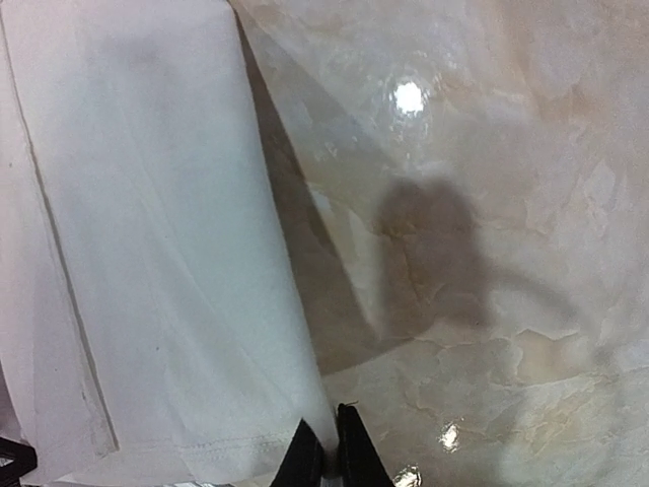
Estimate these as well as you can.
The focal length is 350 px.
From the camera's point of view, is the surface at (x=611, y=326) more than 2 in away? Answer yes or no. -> Yes.
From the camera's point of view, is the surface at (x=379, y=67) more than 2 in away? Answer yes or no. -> Yes.
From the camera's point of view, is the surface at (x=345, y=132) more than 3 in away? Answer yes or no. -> Yes.
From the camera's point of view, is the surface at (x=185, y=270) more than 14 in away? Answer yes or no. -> No.
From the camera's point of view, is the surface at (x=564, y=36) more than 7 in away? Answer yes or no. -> No.
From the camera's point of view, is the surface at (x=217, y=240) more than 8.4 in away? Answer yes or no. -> No.
